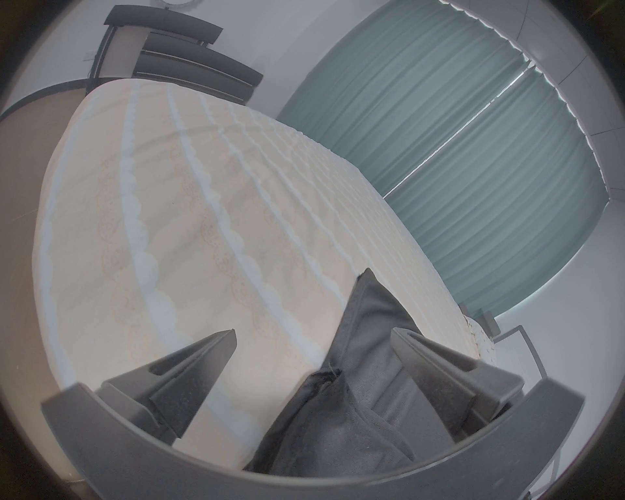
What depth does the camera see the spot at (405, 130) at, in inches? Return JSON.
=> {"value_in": 47.6}
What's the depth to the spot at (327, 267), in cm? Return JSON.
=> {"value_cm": 21.3}
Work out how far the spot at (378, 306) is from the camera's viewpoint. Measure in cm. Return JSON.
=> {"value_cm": 22.6}
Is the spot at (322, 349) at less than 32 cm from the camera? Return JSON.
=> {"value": true}
